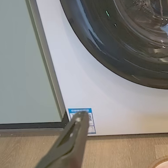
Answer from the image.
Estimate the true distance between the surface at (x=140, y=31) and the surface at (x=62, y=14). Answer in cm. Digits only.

16.8

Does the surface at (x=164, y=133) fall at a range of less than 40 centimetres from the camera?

no

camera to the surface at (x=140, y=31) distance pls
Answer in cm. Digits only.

47.5

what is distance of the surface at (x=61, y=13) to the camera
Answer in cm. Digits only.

47.0

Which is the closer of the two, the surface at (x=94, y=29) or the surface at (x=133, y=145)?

surface at (x=94, y=29)

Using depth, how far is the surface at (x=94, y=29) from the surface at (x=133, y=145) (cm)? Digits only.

39.5

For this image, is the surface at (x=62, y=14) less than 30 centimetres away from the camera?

no

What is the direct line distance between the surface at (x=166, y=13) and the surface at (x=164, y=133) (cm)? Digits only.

40.1

